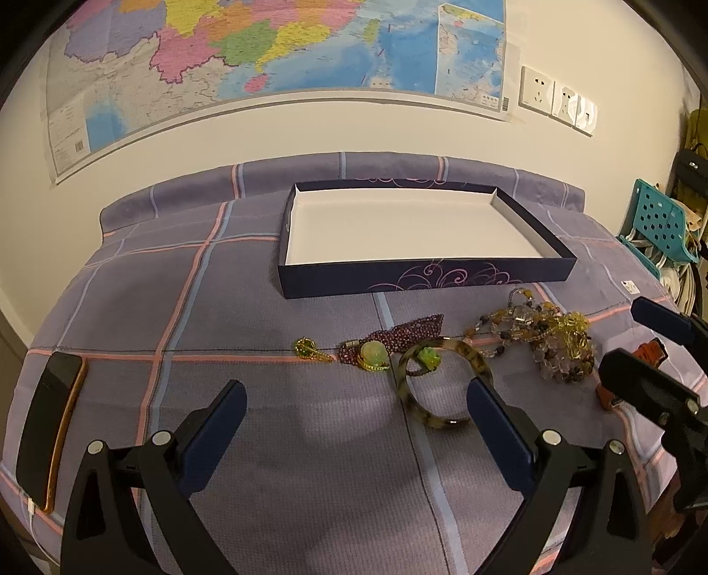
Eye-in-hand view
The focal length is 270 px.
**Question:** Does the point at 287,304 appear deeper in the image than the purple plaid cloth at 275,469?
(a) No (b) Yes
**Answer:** b

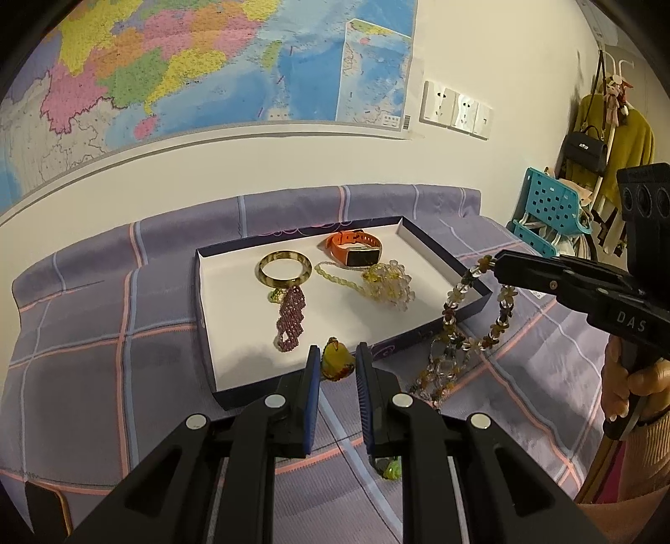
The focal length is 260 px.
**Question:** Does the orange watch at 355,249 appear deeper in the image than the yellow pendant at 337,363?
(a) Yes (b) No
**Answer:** a

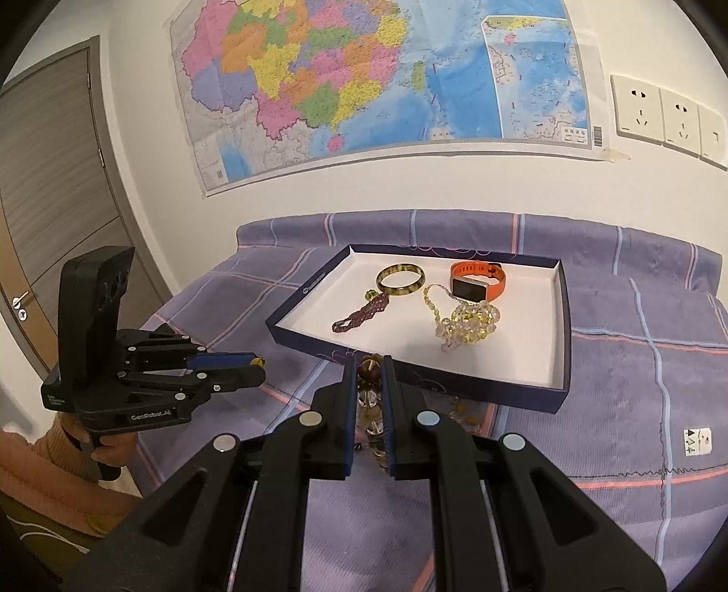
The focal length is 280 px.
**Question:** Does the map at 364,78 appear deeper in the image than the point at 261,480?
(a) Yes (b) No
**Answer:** a

